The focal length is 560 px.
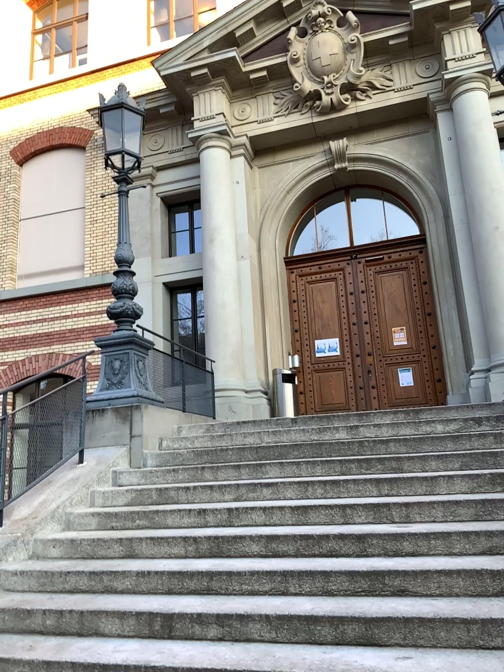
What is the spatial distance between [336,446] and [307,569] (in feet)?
5.60

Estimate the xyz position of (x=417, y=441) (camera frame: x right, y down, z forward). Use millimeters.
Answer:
(1338, 902, 4488)

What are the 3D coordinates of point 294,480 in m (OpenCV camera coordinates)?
(0.33, 1.15, 4.22)

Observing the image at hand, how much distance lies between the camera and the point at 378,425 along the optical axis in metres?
4.94

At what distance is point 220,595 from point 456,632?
1176 millimetres

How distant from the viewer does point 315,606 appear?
2674 mm

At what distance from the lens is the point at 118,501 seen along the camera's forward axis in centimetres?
430

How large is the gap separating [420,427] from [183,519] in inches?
83.6

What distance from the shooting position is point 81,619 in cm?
294

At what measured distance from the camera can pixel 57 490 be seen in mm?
4320

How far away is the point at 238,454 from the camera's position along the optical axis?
4887 millimetres

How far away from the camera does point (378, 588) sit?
2.84 m

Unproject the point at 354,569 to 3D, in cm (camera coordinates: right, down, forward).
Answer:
(55, 129, 299)

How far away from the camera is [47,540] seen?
3836mm

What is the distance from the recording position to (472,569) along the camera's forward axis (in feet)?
9.25

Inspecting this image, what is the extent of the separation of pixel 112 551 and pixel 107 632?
2.63ft
